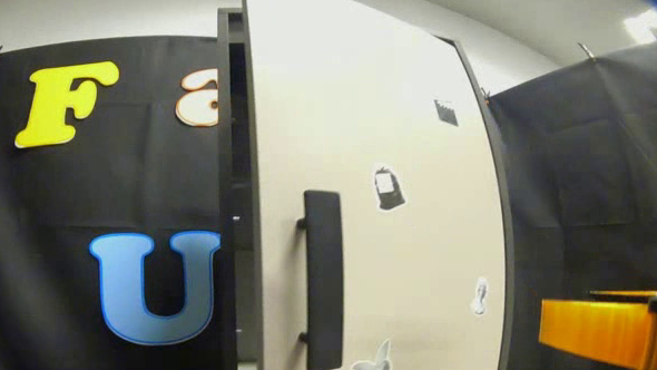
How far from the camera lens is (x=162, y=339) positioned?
0.675 metres

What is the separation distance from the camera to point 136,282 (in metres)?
0.695

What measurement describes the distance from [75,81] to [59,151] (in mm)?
264

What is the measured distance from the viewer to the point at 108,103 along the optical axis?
2.700 ft

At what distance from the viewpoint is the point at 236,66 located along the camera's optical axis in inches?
17.65

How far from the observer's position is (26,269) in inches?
23.59

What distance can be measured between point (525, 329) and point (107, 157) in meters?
1.449

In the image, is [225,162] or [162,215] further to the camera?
[162,215]

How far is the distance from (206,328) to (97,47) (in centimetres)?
100.0

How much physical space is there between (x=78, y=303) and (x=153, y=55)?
842mm

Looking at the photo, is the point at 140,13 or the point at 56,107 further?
the point at 140,13

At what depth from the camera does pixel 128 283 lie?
68.8 centimetres

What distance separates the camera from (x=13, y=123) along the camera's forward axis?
0.695m

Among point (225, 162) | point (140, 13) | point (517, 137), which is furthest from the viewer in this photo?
point (517, 137)

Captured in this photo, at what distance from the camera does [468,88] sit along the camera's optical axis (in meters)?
0.479

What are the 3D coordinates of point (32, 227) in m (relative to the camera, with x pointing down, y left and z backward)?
(0.075, 0.707, -0.644)

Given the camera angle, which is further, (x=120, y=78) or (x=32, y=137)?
(x=120, y=78)

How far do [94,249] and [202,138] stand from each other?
423 mm

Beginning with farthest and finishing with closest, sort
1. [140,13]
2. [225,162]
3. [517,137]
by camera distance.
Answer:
[517,137] > [140,13] > [225,162]

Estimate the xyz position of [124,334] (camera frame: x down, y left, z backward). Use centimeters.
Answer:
(37.9, 46.3, -64.6)

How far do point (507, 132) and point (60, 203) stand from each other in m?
1.548

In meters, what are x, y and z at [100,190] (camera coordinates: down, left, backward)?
(-0.013, 0.539, -0.736)

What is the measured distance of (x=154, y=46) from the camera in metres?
0.958
